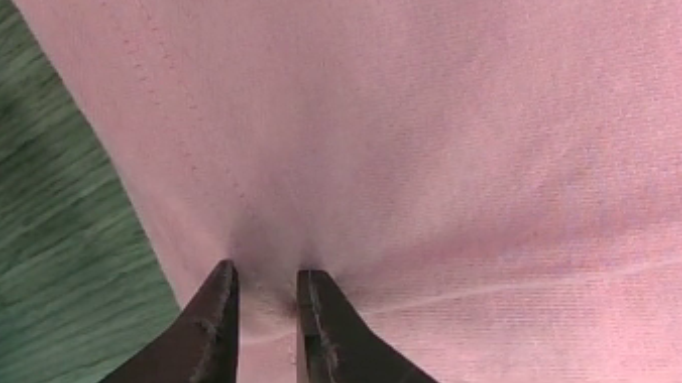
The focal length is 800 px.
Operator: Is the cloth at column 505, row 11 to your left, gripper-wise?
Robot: no
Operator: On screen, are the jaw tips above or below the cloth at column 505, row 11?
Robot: below
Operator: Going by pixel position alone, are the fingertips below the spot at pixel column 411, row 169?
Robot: yes
